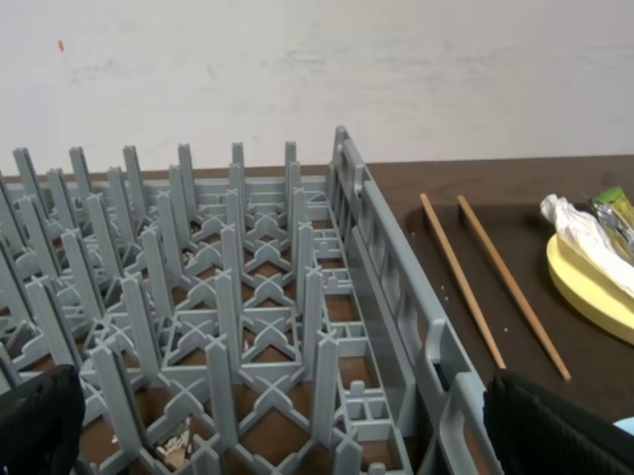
Between the spot at pixel (495, 106) and the spot at pixel (9, 283), which is further from where the shot was taken? Return JSON.
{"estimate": "spot at pixel (495, 106)"}
Say the depth of the spot at pixel (617, 209). (Unit: inches) Return JSON.
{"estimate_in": 16.9}
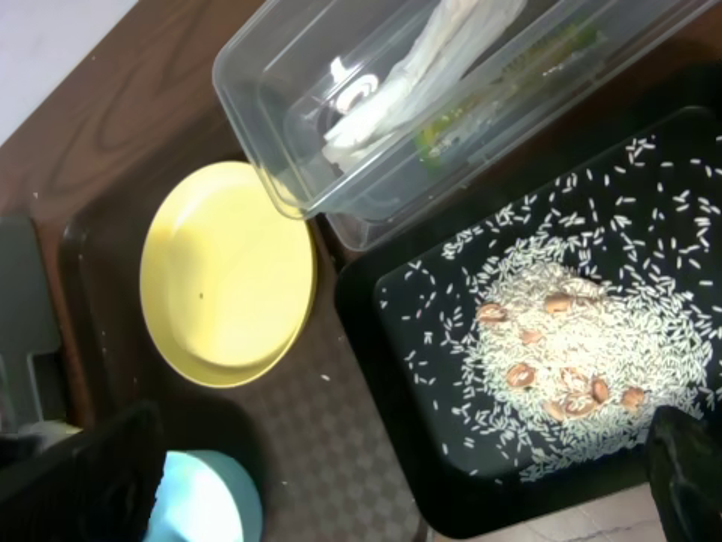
Between the spot at pixel (238, 316) and the spot at pixel (703, 273), which is further from where the shot was taken? Return JSON.
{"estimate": "spot at pixel (238, 316)"}
Say the depth of the spot at pixel (238, 231). (Unit: inches) Return JSON.
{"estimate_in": 16.7}
